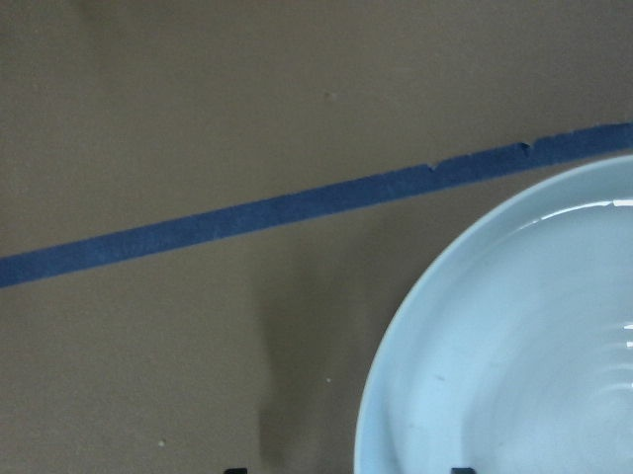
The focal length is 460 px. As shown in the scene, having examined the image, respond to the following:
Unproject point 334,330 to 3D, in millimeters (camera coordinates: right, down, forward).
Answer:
(6, 31, 158)

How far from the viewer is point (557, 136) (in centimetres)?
15.4

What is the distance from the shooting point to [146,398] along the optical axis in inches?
6.23

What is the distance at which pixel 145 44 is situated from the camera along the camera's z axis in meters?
0.151

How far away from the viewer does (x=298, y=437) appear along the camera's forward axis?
0.160 meters

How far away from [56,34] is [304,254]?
0.109m

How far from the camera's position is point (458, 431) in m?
0.154

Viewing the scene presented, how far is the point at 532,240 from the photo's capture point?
15.0 cm

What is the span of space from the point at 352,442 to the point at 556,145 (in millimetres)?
123

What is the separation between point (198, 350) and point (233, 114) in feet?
0.265

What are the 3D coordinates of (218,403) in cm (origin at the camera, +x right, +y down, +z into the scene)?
(-3.4, 5.7, 15.9)

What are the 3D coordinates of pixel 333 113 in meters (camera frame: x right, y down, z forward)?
(0.006, -0.042, 0.153)

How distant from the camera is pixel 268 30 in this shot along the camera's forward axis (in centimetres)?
15.1

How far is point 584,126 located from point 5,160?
194 millimetres

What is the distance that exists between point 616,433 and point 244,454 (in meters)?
0.128

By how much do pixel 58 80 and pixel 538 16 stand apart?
16.0 cm

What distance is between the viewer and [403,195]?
0.509ft

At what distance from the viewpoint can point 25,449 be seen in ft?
0.522
